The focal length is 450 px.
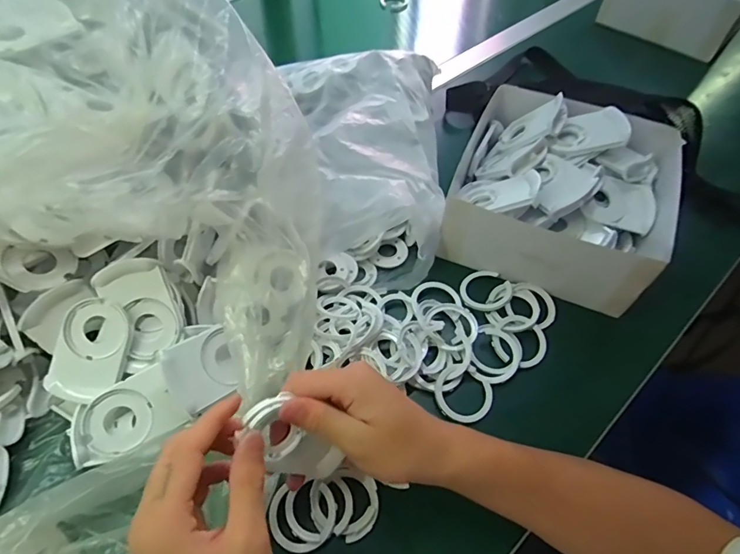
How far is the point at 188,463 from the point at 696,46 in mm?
906

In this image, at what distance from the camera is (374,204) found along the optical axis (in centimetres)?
42.1

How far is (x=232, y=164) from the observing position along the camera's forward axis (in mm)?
359

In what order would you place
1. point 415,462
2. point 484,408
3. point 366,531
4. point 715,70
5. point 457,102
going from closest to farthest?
point 415,462, point 366,531, point 484,408, point 457,102, point 715,70

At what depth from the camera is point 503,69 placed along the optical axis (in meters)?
0.682

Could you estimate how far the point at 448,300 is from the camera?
0.466m

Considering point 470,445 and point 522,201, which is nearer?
point 470,445

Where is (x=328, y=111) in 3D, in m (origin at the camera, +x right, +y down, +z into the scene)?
(-0.048, -0.191, 0.522)

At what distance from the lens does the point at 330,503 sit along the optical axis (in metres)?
0.348

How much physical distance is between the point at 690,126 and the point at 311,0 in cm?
227.4

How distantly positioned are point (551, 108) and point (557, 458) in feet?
1.172

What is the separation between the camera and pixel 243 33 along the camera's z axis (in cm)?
39.3

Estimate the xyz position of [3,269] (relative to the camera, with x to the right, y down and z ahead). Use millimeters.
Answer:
(-298, -6, 367)

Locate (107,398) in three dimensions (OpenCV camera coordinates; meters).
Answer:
(-0.217, 0.101, 0.373)

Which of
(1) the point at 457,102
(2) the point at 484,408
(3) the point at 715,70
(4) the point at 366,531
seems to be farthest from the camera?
(3) the point at 715,70

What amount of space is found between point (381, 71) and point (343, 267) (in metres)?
0.259

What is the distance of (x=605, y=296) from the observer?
0.438m

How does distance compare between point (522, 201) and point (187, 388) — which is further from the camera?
point (522, 201)

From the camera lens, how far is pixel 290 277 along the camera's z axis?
0.414 meters

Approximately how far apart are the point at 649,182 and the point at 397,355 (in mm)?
339

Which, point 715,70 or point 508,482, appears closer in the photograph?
point 508,482

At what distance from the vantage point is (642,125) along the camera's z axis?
497 millimetres

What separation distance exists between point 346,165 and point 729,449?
48.91 inches
